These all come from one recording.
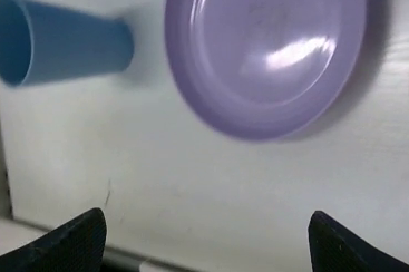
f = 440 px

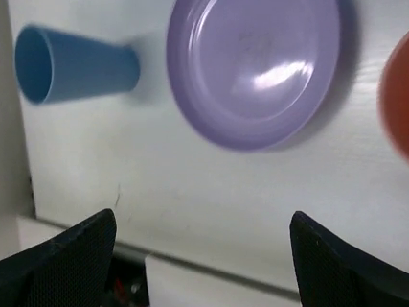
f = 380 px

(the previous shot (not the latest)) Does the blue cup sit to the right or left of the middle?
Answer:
left
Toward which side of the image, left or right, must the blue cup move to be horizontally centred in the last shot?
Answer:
right
